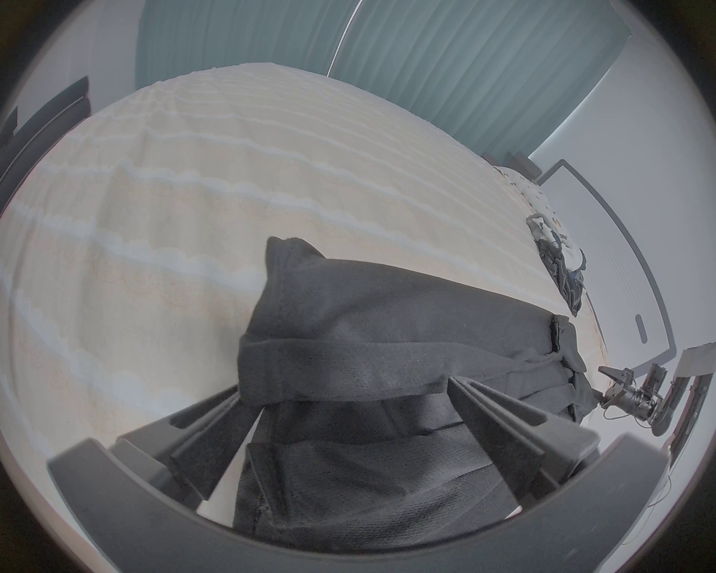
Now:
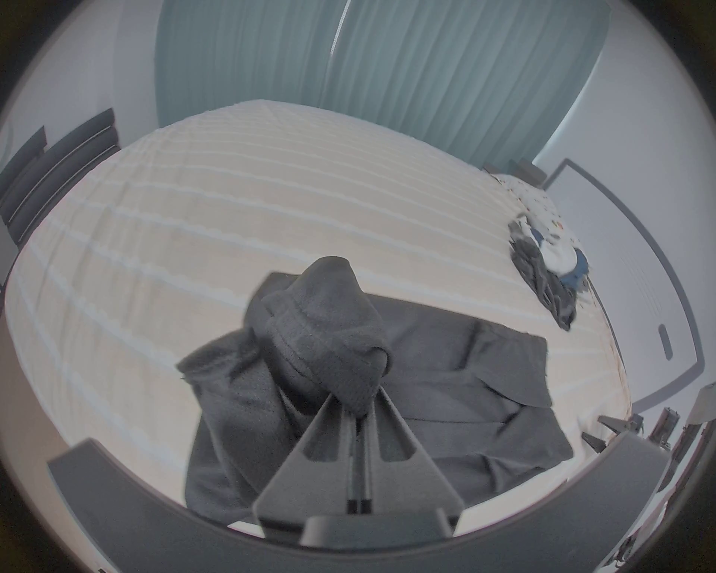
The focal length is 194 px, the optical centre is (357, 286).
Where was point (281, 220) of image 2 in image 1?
[429, 219]
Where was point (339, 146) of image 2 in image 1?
[397, 128]
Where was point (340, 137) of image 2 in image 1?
[387, 117]
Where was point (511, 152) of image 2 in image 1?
[510, 144]
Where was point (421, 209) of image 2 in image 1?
[489, 210]
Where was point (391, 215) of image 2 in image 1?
[482, 218]
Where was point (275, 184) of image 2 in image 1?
[388, 167]
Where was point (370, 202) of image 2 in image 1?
[465, 202]
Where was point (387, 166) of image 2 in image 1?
[444, 158]
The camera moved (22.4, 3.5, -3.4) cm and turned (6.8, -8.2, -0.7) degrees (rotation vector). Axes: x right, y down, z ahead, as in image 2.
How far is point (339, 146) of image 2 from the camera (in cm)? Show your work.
In image 1: (397, 128)
Lens distortion: too large to triangulate
Depth by eye ≈ 47.8 cm
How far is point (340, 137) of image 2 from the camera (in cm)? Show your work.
In image 1: (387, 117)
Lens distortion: too large to triangulate
Depth by eye ≈ 54.0 cm
